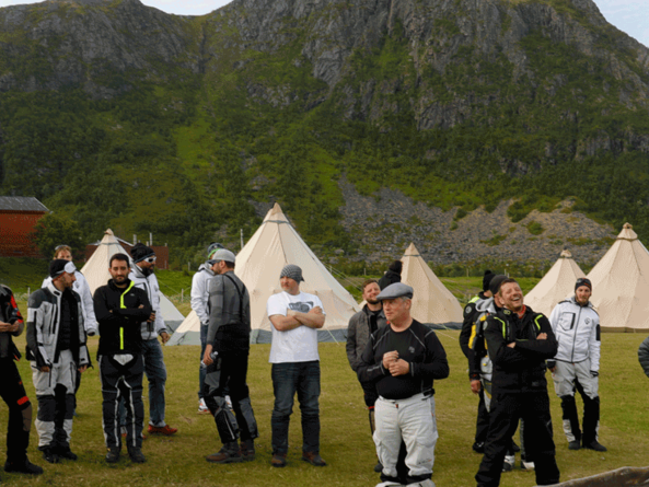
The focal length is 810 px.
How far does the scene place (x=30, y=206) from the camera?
73869mm

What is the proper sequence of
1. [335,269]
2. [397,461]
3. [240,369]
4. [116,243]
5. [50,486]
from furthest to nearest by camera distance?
1. [335,269]
2. [116,243]
3. [240,369]
4. [50,486]
5. [397,461]

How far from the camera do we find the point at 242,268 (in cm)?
2027

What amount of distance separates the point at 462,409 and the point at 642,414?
8.70 ft

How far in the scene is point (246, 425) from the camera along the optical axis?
8.82 metres

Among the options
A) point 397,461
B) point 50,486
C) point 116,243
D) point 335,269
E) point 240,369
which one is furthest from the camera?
point 335,269

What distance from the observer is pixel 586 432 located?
9.77 meters

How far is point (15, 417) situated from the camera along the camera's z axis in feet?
25.3

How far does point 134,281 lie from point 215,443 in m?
2.19

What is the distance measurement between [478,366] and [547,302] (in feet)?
67.0

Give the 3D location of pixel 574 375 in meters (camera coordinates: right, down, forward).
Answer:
(2.97, 1.58, 9.76)

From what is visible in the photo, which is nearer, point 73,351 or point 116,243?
point 73,351

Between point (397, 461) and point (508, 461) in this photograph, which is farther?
point (508, 461)

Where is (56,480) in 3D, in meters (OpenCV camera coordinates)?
(-2.56, 2.27, 7.67)

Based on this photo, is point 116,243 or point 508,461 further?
point 116,243

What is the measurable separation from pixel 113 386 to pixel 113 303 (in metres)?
0.89

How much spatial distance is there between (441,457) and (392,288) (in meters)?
3.64

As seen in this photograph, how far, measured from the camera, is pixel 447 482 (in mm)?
7986

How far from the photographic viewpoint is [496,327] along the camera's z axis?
6.98 metres

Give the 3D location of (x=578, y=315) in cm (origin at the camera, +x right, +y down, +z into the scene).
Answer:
(305, 87, 985)

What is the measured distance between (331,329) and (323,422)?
9988mm

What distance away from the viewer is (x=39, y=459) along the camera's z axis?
8486 mm

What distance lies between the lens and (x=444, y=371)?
5957 mm
